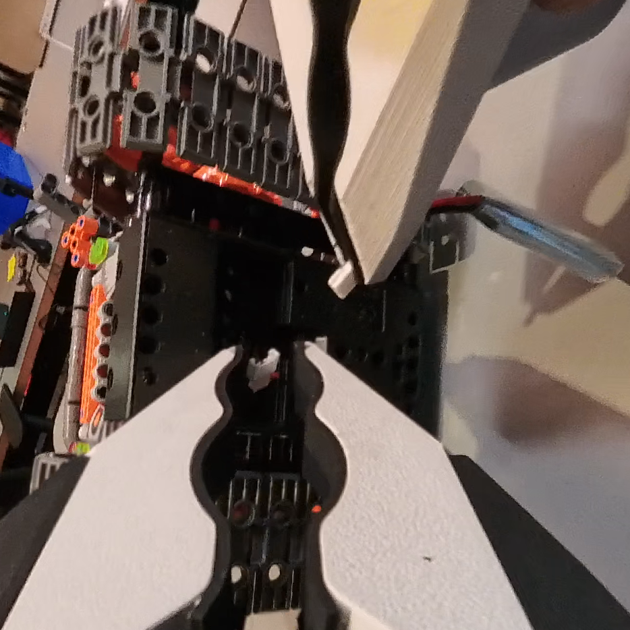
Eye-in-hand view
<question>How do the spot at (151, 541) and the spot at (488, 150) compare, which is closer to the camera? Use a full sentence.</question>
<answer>In this photo, of the spot at (151, 541) and the spot at (488, 150), the one closer to the camera is the spot at (151, 541).</answer>
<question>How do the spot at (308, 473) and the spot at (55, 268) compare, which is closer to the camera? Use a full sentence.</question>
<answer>In this photo, of the spot at (308, 473) and the spot at (55, 268), the one closer to the camera is the spot at (308, 473).</answer>
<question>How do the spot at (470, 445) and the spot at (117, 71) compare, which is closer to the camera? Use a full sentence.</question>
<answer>In this photo, of the spot at (470, 445) and the spot at (117, 71), the one closer to the camera is the spot at (117, 71).</answer>
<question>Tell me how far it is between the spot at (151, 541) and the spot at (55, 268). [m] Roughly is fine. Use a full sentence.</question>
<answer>As the crow flies, the spot at (151, 541) to the spot at (55, 268) is 1.57 metres.</answer>
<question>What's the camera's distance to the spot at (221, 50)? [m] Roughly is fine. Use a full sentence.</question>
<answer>Looking through the camera, the spot at (221, 50) is about 0.15 metres away.</answer>
